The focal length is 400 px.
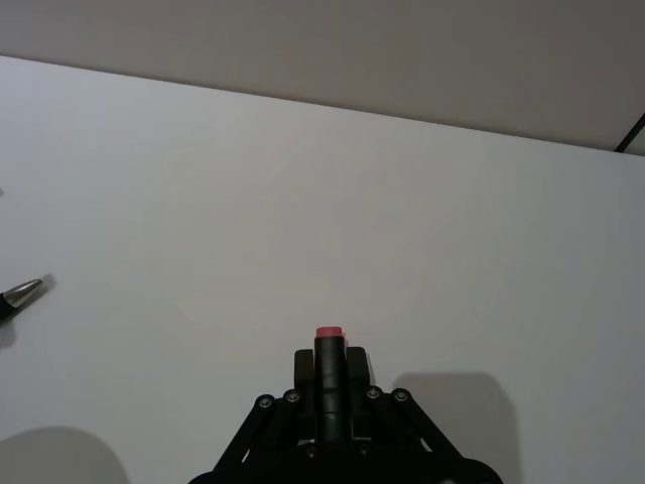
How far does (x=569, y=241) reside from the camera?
201 millimetres

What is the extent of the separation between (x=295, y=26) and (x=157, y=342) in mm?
189

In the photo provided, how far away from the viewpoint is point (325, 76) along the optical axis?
25.2cm

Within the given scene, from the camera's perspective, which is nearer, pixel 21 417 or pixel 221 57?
pixel 21 417

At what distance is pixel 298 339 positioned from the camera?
193mm

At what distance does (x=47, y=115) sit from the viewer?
0.28 meters

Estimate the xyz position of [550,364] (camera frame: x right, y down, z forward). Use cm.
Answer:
(10.3, 5.5, 17.6)

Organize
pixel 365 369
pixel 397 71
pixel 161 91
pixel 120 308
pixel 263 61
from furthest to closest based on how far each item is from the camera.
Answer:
pixel 161 91, pixel 263 61, pixel 397 71, pixel 120 308, pixel 365 369

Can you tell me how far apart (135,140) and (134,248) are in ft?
0.28

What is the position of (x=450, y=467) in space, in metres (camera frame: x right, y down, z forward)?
(0.034, 0.059, 0.103)

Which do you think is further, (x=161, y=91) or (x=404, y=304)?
(x=161, y=91)

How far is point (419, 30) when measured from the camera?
205 mm

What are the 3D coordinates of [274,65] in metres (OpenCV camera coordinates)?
(-0.030, -0.115, 0.257)

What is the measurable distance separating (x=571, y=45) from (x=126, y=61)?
0.953 feet

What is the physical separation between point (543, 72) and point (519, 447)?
0.585ft

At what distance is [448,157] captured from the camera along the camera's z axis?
232mm

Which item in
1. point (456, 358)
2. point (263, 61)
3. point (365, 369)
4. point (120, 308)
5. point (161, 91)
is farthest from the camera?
point (161, 91)

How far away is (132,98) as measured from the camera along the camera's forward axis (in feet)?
0.95

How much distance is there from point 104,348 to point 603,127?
0.29 meters

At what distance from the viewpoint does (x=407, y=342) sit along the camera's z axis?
7.38 inches

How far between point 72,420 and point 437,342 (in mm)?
169

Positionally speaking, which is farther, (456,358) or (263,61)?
(263,61)

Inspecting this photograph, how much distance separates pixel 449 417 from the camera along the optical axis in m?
0.17
